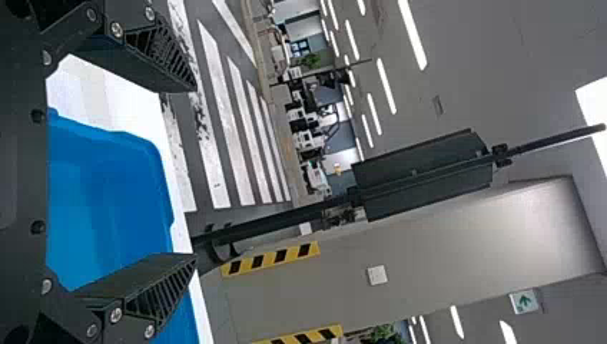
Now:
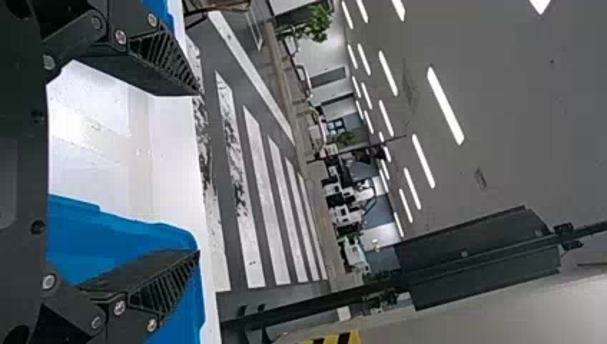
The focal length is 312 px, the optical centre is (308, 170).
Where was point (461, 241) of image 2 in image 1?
[411, 161]
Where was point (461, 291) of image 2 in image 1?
[408, 204]
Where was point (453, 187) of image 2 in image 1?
[412, 113]
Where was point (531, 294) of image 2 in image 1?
[467, 206]
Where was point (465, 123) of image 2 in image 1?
[430, 48]
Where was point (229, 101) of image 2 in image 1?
[182, 14]
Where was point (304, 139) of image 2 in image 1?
[266, 61]
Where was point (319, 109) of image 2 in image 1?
[283, 28]
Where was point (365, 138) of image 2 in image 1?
[330, 61]
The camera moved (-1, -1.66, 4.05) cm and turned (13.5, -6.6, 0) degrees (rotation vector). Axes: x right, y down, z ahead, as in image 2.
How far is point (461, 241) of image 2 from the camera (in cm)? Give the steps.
Match in image 1: (411, 161)
Lens distortion: small
Without the rotation = (411, 161) rotated by (-13.5, 6.6, 0) degrees = (456, 237)
Disparity in x = 456 - 461 = -5 px, too small to triangulate
Estimated depth: about 155.1 cm
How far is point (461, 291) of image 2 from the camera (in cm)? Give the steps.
Match in image 1: (408, 204)
Lens distortion: small
Without the rotation = (408, 204) rotated by (-13.5, 6.6, 0) degrees = (457, 285)
Disparity in y = 285 - 291 = -6 px, too small to triangulate
Estimated depth: about 152.6 cm
